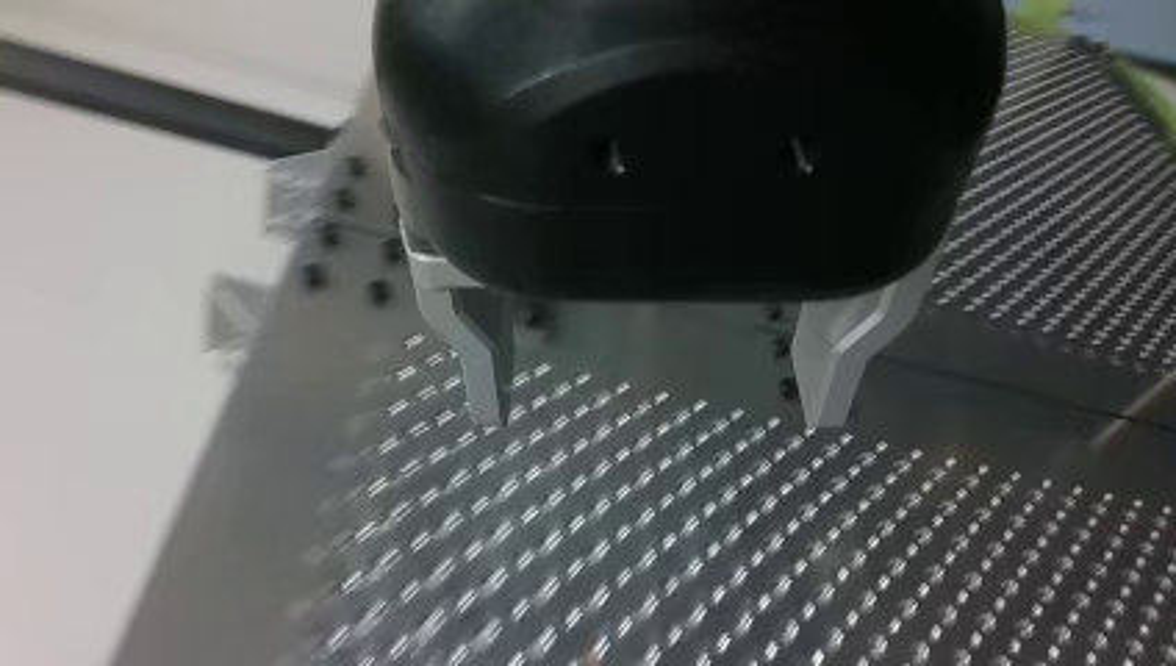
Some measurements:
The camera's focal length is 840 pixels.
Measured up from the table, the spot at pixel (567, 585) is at 0.0 inches.
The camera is 10.9 inches above the table.
